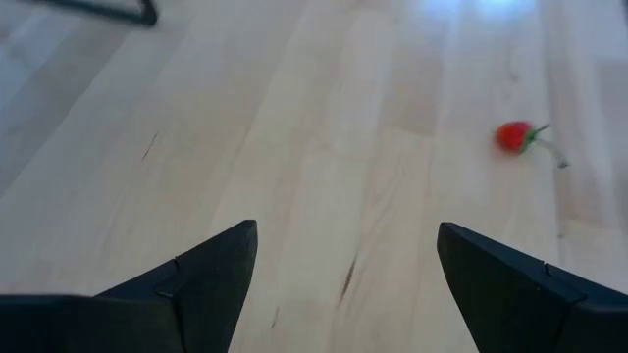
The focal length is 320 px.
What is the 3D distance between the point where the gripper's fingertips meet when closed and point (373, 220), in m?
0.113

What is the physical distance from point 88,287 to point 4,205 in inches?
3.44

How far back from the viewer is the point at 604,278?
0.209 metres

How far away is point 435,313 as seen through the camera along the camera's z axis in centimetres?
19.5

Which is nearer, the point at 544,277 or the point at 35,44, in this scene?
the point at 544,277

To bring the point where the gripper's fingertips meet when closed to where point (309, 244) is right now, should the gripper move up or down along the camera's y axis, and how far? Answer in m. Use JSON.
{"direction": "down", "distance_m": 0.024}

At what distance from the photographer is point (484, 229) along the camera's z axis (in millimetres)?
219

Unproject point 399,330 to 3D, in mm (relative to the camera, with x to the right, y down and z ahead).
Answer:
(50, 91, 189)

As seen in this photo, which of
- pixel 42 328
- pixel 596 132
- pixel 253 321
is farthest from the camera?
pixel 596 132

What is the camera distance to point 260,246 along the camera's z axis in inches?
8.16

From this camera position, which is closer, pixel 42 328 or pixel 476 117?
pixel 42 328

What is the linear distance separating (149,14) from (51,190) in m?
0.172

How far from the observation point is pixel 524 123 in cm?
24.3

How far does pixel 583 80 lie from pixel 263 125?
0.291m

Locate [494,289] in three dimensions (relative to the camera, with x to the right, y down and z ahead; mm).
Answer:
(43, 27, 77)

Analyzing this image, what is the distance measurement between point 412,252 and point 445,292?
31 mm

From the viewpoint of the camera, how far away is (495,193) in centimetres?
23.2

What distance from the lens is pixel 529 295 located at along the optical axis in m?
0.066

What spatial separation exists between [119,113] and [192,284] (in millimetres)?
236

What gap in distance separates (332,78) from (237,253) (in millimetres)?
216

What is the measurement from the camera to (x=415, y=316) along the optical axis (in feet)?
0.634

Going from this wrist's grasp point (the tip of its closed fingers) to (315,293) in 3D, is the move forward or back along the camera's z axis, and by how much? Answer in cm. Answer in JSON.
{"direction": "forward", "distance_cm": 8.7}

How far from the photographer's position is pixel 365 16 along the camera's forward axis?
1.014 ft

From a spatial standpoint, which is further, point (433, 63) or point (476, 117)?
point (433, 63)

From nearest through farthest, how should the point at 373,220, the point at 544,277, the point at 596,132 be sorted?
the point at 544,277
the point at 373,220
the point at 596,132

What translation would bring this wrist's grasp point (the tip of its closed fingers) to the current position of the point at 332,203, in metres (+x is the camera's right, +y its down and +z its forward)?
(0.001, -0.003, 0.113)

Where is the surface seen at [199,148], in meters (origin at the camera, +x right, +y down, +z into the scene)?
(-0.087, -0.023, 0.236)
